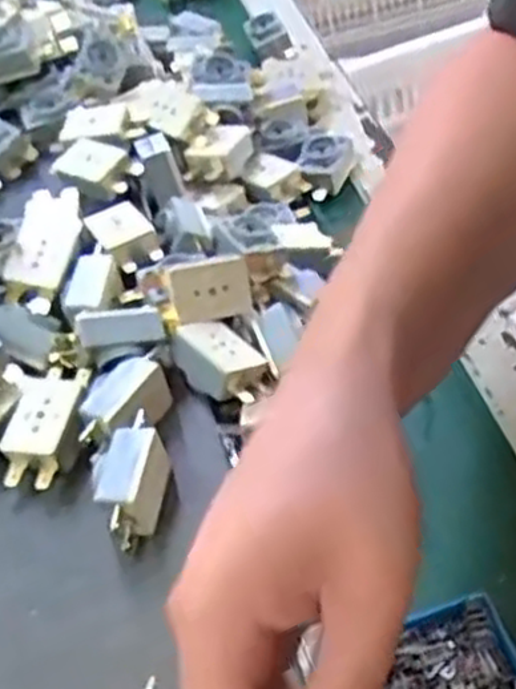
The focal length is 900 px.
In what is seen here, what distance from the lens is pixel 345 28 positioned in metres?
1.55

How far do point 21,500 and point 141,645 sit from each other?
0.09m

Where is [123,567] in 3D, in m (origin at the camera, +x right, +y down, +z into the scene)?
(-0.054, 0.090, 0.362)

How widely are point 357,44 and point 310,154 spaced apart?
1085 millimetres

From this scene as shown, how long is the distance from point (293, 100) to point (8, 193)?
194 mm

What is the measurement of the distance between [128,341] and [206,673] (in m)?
0.21

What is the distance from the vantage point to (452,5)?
1578 millimetres

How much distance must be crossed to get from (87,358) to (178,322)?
45 mm

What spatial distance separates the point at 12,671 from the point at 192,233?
235 millimetres

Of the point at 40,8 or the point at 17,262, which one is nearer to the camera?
the point at 17,262

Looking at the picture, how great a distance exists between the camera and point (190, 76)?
58.6 centimetres

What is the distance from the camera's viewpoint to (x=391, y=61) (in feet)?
3.06

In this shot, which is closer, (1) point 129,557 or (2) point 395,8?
(1) point 129,557

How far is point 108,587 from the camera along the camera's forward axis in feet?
1.17

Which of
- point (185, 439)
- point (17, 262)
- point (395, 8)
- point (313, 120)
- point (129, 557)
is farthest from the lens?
point (395, 8)

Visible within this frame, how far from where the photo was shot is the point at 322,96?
62.0 cm

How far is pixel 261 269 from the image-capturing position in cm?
45.8

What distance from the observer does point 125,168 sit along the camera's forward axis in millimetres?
521

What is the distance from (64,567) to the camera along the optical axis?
368mm

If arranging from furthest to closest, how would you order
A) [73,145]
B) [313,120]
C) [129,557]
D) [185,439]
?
[313,120], [73,145], [185,439], [129,557]

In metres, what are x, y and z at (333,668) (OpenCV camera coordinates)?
(0.019, 0.081, 0.219)

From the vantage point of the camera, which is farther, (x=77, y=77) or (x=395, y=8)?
(x=395, y=8)

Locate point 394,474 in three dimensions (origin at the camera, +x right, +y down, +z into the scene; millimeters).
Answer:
(37, 35, 239)
